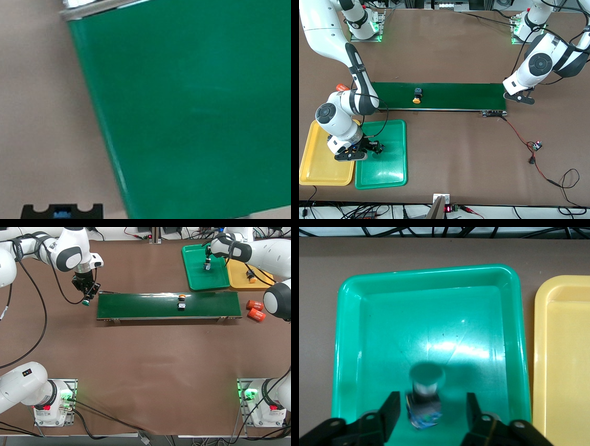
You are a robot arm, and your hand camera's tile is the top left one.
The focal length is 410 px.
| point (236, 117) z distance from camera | 25 centimetres |
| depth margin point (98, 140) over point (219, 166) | 6 centimetres |
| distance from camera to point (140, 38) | 23 centimetres |
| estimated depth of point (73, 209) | 14 centimetres |
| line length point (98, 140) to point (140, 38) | 12 centimetres |
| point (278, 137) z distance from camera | 25 centimetres |
